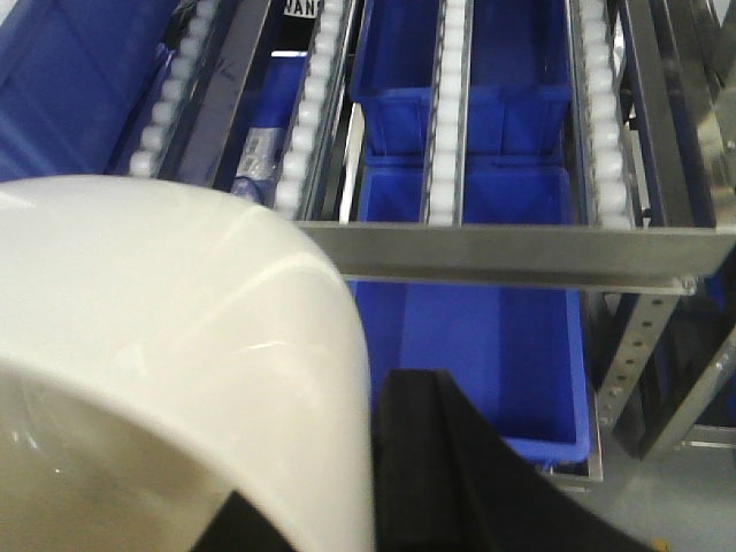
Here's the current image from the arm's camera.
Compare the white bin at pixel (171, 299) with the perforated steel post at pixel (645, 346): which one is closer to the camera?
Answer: Of the two, the white bin at pixel (171, 299) and the perforated steel post at pixel (645, 346), the one nearest the camera is the white bin.
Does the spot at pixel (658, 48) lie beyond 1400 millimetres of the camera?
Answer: No.
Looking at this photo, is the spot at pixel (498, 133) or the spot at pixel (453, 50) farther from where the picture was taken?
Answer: Out of the spot at pixel (498, 133) and the spot at pixel (453, 50), the one further from the camera is the spot at pixel (498, 133).
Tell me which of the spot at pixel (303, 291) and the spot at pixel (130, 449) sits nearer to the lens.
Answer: Looking at the spot at pixel (303, 291) and the spot at pixel (130, 449), what sits nearer the lens is the spot at pixel (303, 291).
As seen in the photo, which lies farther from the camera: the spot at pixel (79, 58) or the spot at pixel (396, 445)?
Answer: Out of the spot at pixel (79, 58) and the spot at pixel (396, 445), the one further from the camera is the spot at pixel (79, 58).
